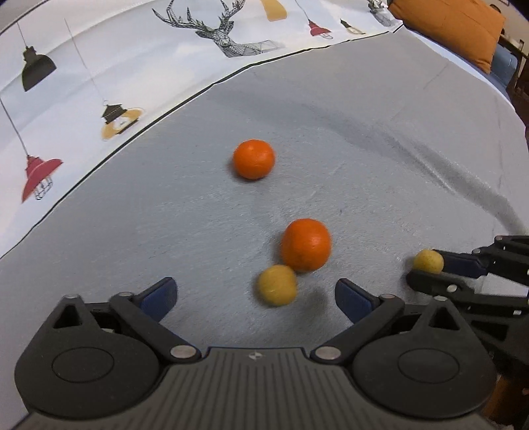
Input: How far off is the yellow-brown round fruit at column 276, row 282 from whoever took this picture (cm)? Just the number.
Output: 15.0
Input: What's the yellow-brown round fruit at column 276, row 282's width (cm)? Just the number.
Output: 2.5
